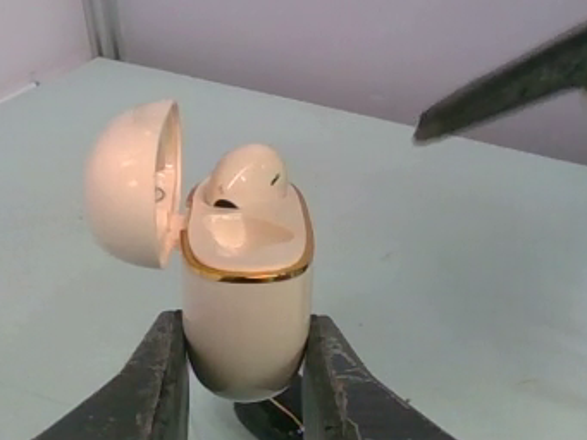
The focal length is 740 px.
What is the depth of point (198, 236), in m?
0.125
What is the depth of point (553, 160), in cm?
66.6
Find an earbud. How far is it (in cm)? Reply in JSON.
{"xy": [248, 179], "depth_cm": 13.2}
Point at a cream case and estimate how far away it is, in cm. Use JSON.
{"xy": [238, 231], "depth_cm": 12.6}
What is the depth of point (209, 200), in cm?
13.1
